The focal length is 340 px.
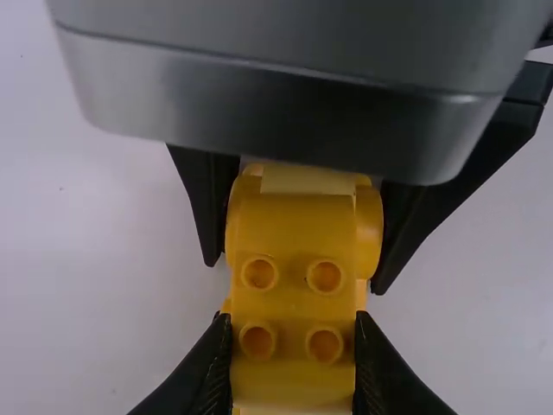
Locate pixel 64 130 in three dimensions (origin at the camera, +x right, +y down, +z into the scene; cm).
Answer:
(-10.0, -3.7, 15.1)

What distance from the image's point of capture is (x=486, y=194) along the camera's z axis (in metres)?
0.148

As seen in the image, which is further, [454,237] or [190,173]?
[454,237]

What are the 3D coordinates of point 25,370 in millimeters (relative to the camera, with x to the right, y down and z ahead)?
(-107, 66, 138)

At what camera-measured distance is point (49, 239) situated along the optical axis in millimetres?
145

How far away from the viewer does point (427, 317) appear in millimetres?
142

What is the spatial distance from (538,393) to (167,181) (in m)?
0.180

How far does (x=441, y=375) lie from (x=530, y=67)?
11.9cm

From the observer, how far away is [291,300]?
0.083 metres

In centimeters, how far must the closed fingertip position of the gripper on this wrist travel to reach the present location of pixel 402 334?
6.9

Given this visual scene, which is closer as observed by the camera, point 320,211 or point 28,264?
point 320,211

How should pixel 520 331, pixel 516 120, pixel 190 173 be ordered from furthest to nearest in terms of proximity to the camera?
pixel 520 331 > pixel 190 173 > pixel 516 120

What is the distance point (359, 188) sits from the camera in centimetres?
10.7

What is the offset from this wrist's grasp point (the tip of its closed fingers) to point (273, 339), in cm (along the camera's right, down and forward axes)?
(-0.3, -0.4, -1.5)

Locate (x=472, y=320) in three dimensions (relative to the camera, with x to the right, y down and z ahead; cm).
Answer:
(8.0, 4.6, 14.1)

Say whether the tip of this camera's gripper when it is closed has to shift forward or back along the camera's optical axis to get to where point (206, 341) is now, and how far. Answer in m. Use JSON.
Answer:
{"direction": "back", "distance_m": 0.021}

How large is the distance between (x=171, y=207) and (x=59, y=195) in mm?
50

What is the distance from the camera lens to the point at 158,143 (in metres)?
0.151

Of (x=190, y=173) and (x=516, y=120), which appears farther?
(x=190, y=173)

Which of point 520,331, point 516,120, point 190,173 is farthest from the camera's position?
point 520,331

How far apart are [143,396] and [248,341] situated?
0.086 metres

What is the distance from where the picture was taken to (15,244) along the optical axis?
145mm

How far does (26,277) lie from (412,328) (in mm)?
166

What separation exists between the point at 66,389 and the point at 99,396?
0.55 inches

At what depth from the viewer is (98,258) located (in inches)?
5.68

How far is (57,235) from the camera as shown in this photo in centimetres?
14.5

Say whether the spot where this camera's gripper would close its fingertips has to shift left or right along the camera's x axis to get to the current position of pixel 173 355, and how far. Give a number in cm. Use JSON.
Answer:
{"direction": "left", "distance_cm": 4.6}
